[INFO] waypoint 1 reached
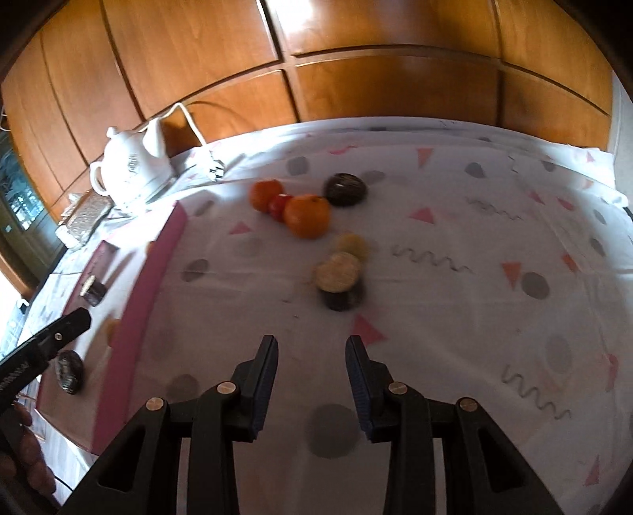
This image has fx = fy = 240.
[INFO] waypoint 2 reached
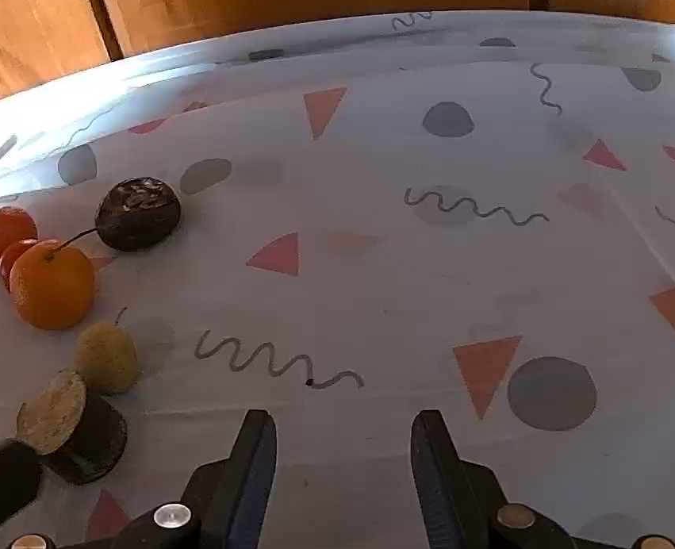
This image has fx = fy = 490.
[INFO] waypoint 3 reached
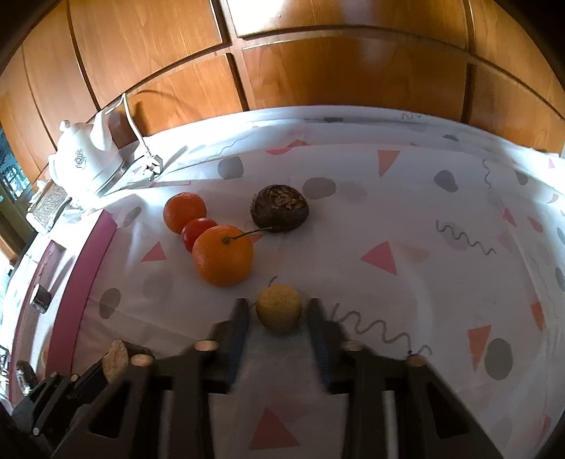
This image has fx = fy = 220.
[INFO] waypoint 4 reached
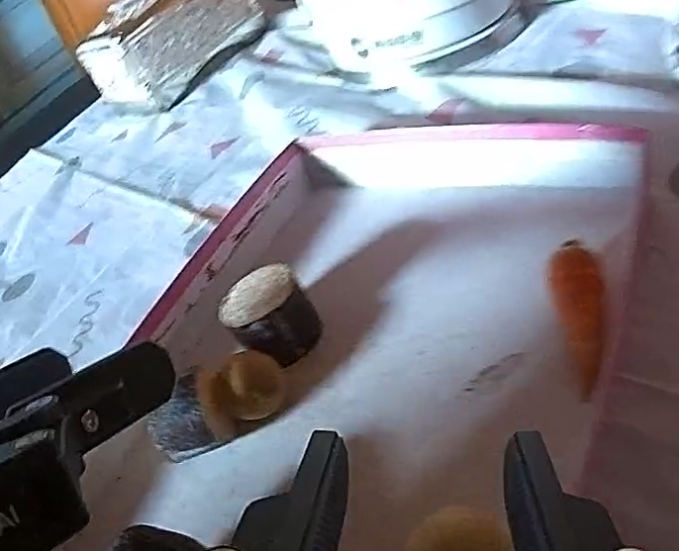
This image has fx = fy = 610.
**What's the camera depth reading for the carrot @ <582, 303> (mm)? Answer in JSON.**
{"value_mm": 193}

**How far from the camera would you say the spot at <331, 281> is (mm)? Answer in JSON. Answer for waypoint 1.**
{"value_mm": 152}

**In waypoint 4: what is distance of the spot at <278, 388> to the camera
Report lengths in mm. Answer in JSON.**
{"value_mm": 225}

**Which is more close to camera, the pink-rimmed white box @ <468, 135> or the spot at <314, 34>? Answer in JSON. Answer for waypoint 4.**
{"value": "pink-rimmed white box @ <468, 135>"}

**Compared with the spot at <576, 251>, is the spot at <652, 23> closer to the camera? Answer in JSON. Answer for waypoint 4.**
{"value": false}

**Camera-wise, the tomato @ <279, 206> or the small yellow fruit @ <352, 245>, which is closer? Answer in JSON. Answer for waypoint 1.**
{"value": "small yellow fruit"}

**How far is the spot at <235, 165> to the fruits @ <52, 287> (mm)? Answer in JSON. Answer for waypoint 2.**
{"value_mm": 121}

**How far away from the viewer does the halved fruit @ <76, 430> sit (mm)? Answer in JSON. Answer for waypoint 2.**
{"value_mm": 131}

